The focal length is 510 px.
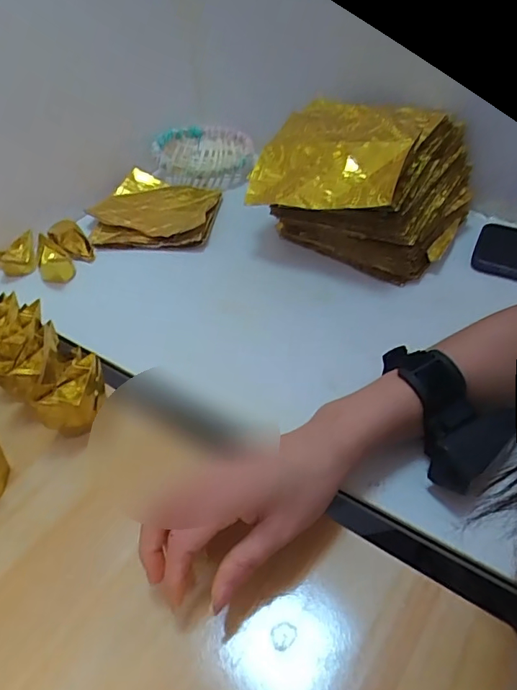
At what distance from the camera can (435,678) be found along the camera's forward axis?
0.915 feet

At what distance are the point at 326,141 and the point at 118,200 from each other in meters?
0.27

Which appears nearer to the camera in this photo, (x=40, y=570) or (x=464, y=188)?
(x=40, y=570)

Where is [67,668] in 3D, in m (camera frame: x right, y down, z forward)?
(-0.111, 0.188, 0.298)

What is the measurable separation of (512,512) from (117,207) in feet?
1.68

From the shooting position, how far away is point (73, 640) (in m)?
0.31

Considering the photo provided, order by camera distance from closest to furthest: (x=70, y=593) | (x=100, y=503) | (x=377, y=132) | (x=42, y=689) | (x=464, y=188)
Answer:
(x=42, y=689)
(x=70, y=593)
(x=100, y=503)
(x=377, y=132)
(x=464, y=188)

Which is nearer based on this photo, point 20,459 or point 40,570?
point 40,570

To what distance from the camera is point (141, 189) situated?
0.63m

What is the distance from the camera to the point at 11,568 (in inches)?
13.28

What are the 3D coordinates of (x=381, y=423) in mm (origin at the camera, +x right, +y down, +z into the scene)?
(78, 50, 325)

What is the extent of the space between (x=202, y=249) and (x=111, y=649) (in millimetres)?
380

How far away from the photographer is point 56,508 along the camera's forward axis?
1.204 ft

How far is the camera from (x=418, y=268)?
48.3 cm

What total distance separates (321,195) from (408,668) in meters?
0.37

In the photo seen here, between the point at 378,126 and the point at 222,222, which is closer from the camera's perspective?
the point at 378,126

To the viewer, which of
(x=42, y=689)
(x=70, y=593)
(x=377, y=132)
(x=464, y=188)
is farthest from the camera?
(x=464, y=188)

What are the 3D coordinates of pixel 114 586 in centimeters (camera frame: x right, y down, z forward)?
(-9.1, 15.3, 32.4)

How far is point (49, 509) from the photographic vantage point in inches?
14.45

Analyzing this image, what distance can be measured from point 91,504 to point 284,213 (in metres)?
0.32

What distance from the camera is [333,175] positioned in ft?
1.53

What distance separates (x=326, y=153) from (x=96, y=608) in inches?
16.17

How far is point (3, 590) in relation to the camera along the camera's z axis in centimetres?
32.7
